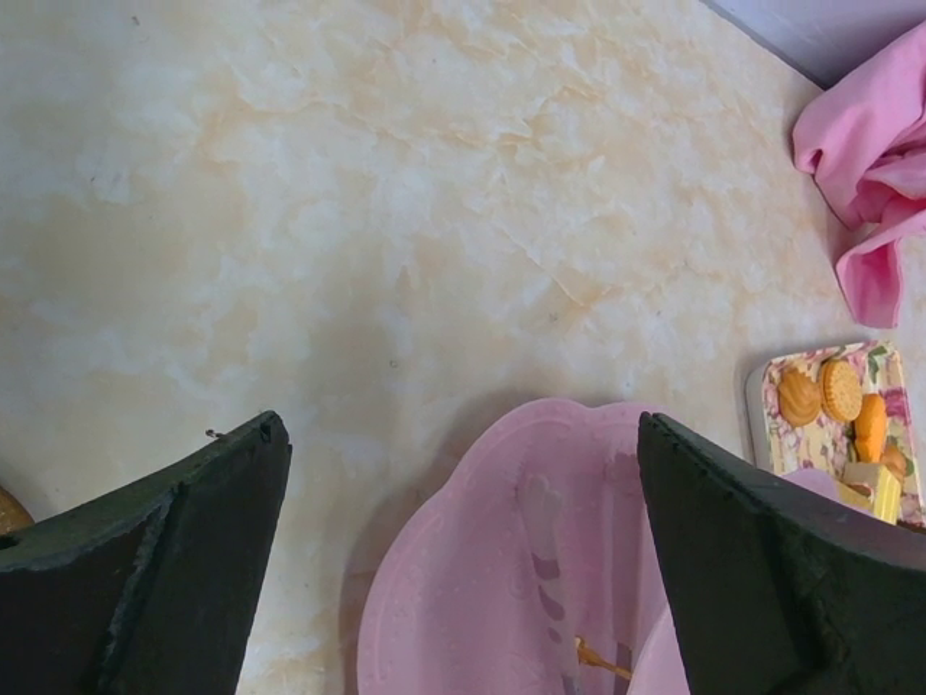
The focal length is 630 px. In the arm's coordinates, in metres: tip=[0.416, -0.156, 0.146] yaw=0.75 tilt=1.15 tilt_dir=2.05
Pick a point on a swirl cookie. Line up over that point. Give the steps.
Swirl cookie: pixel (797, 390)
Going straight down, the gripper lands at: (297, 449)
Offset right in the image ~ 0.353 m
Offset up in the image ~ 0.051 m
Image right, in the arm's axes = (cos(yaw), sin(yaw)) = (cos(0.75), sin(0.75)) = (0.732, 0.682)
Image up, in the arm's axes = (-sin(yaw), cos(yaw)) = (-0.682, 0.732)
Move = offset right * image right + offset up * image up = 0.353 * (0.732, 0.682) + 0.051 * (-0.682, 0.732) = (0.224, 0.278) m
New position = tip + move = (0.416, -0.156) + (0.224, 0.278) = (0.640, 0.122) m
Distance to move = sqrt(0.224**2 + 0.278**2) = 0.357 m
Already lined up (within 0.02 m)? 0.357 >= 0.02, so no
